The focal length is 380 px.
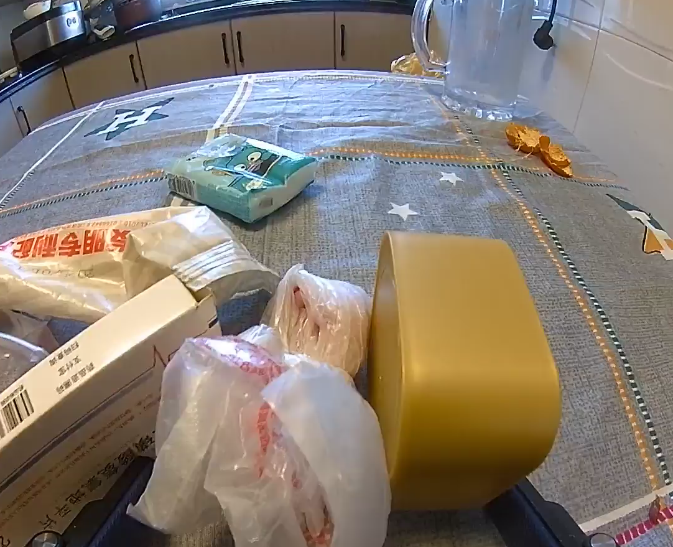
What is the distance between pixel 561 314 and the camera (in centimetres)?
15.6

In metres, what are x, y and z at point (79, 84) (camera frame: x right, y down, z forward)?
(-1.030, -0.855, 1.185)

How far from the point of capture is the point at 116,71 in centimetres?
119.3

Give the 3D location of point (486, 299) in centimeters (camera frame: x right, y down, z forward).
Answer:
(3.1, 0.4, 7.4)

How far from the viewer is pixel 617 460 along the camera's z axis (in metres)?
0.103

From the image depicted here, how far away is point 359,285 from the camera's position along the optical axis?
6.45 inches

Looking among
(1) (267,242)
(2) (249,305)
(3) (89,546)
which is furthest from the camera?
(1) (267,242)

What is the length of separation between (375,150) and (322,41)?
1.247m

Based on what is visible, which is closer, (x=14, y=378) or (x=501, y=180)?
(x=14, y=378)

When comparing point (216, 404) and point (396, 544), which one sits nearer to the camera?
point (216, 404)

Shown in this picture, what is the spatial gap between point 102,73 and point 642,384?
5.725 feet

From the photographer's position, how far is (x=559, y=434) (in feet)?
0.371

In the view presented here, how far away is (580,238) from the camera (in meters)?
0.204

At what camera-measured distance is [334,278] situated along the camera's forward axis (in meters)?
0.166

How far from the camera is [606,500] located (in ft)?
0.301

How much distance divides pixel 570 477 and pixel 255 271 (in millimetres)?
126

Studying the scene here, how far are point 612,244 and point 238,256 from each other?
232 mm

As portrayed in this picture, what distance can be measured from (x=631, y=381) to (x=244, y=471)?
0.545 feet

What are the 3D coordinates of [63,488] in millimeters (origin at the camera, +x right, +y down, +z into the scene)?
(-77, 56, 74)

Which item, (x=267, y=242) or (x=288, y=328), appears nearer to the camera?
(x=288, y=328)

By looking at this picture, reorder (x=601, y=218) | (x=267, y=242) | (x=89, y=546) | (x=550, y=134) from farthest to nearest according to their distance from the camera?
(x=550, y=134), (x=601, y=218), (x=267, y=242), (x=89, y=546)

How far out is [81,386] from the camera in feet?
0.229

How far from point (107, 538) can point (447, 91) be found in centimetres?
44.3
